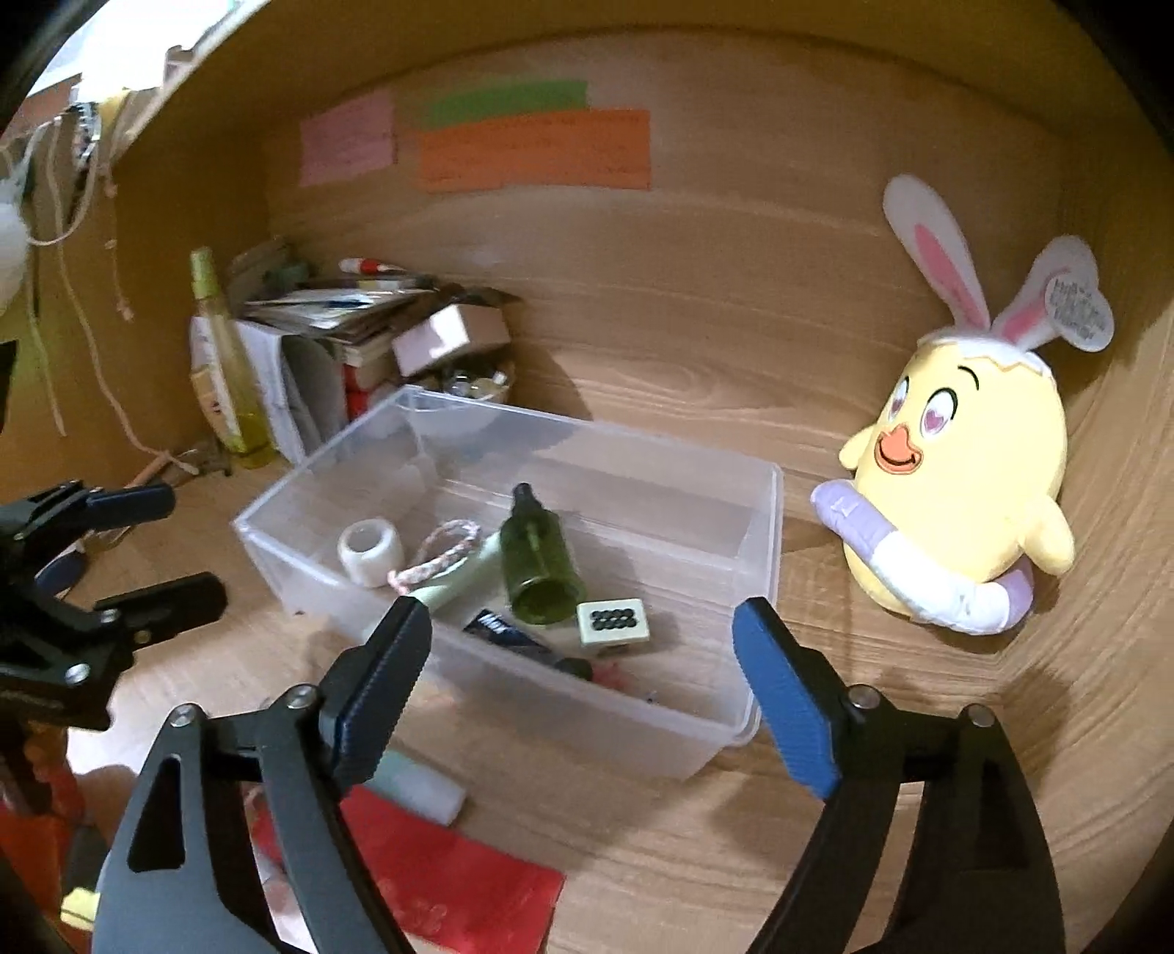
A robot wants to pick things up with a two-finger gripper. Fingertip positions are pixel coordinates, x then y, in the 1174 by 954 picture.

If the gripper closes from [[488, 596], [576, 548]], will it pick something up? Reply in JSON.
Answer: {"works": true}

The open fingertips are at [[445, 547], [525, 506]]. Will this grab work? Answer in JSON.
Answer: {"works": false, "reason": "finger_hits_object"}

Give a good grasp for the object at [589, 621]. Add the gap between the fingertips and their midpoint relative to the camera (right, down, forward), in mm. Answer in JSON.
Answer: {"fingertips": [[484, 614], [587, 559]], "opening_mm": 70, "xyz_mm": [-23, 56, 251]}

